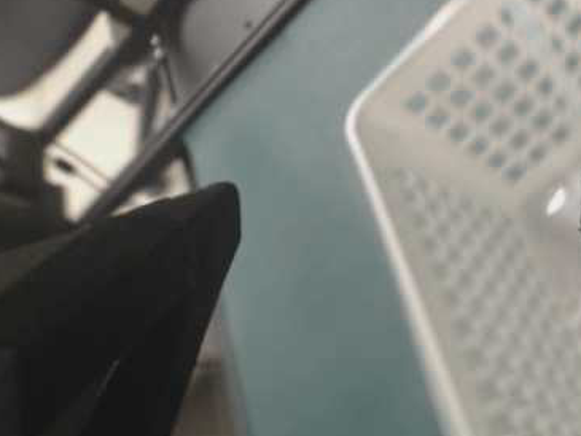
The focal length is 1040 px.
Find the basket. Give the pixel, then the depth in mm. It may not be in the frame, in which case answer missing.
<549, 199>, 520 mm
